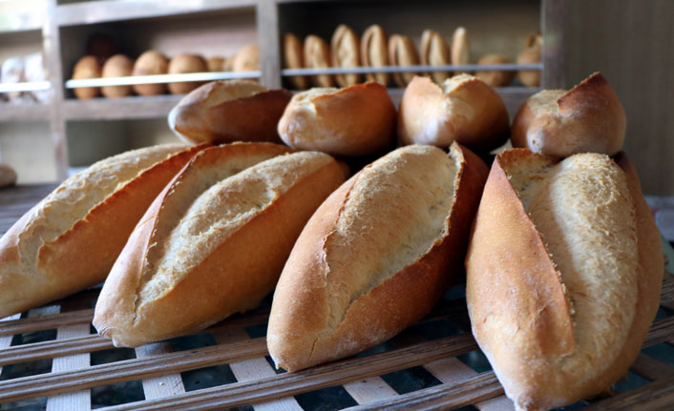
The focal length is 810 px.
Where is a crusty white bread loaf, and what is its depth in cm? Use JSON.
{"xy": [212, 240], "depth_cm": 64.3}
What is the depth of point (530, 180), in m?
0.653
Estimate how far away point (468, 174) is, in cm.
67.4
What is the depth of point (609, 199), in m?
0.599
